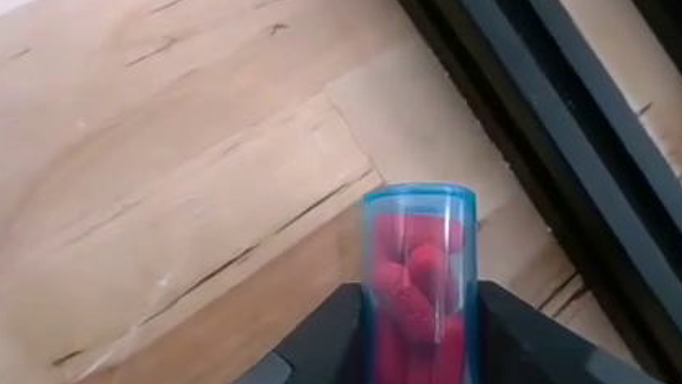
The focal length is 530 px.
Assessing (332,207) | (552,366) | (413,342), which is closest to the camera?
(552,366)

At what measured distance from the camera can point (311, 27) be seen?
119 mm

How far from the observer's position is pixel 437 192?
100 mm

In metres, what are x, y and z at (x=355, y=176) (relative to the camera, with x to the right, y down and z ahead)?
(0.003, -0.003, 0.115)

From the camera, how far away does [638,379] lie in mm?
62

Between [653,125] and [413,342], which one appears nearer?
[413,342]

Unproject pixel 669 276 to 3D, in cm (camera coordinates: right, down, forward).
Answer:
(6.5, 1.7, 10.1)

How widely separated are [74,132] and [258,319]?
5.2 centimetres

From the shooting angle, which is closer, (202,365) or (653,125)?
(202,365)

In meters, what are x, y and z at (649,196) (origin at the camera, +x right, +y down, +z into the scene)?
(0.064, 0.001, 0.106)

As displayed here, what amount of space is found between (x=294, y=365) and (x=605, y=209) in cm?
7.0

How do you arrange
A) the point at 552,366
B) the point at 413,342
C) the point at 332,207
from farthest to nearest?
1. the point at 332,207
2. the point at 413,342
3. the point at 552,366

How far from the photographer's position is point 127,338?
0.10m

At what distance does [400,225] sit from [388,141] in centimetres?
2.6

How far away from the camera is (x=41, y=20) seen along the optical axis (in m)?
0.11

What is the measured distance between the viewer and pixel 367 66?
11.9cm

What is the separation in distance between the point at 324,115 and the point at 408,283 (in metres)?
0.04

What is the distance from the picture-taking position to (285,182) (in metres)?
0.11

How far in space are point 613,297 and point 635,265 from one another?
0.047 feet

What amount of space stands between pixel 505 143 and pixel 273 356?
0.241ft

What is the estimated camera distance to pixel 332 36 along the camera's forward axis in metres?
0.12

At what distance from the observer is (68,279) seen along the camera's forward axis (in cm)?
10.4

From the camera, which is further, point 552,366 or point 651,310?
point 651,310
